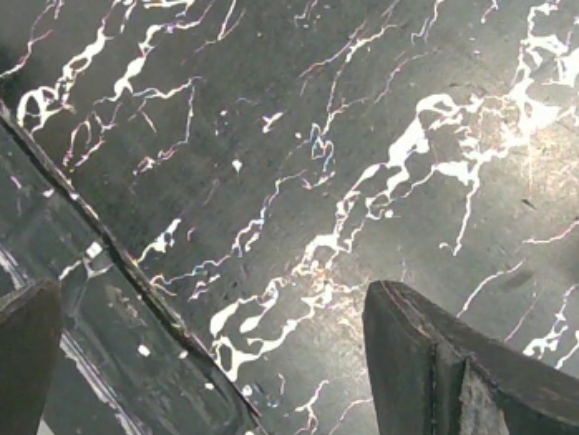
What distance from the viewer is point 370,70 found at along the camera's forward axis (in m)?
0.386

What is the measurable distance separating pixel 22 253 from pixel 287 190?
7.86 inches

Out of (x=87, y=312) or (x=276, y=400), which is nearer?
(x=276, y=400)

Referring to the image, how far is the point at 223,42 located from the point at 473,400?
354 millimetres

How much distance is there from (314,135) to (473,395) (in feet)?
1.037

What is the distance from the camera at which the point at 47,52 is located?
441 mm

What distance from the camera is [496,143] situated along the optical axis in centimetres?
36.9

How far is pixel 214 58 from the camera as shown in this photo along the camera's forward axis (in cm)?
41.0

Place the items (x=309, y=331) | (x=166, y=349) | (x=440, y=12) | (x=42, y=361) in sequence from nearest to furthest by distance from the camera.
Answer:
(x=42, y=361), (x=440, y=12), (x=309, y=331), (x=166, y=349)

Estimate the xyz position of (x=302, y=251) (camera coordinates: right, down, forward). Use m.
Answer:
(0.008, 0.021, 0.399)

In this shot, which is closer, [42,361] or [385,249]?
[42,361]

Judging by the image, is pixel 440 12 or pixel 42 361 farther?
pixel 440 12

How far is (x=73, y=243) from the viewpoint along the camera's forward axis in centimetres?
44.1

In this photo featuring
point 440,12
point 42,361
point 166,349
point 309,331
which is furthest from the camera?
point 166,349

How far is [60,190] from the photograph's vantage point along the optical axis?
443mm

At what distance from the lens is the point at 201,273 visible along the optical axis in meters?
0.416

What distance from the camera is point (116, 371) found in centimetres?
43.4

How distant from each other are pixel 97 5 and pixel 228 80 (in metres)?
0.109

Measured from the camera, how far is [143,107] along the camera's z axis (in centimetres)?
42.3

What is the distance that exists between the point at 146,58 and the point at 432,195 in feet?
0.661

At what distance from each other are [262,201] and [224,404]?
0.433 ft

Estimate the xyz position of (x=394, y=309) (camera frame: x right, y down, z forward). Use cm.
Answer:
(2.0, 1.7, 12.6)

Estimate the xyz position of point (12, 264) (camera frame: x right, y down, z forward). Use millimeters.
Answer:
(-198, 34, 454)
